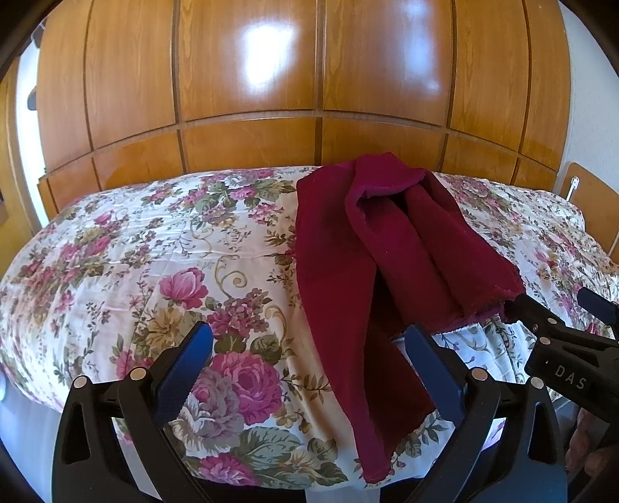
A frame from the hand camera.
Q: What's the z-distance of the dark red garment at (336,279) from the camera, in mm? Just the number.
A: 200
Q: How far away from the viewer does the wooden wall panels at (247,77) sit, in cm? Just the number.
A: 47.8
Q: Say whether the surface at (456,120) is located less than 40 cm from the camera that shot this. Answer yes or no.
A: no
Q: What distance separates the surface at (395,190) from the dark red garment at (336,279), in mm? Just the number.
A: 203
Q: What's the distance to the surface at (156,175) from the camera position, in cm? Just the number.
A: 61.9
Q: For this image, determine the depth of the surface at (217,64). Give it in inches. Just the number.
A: 17.3
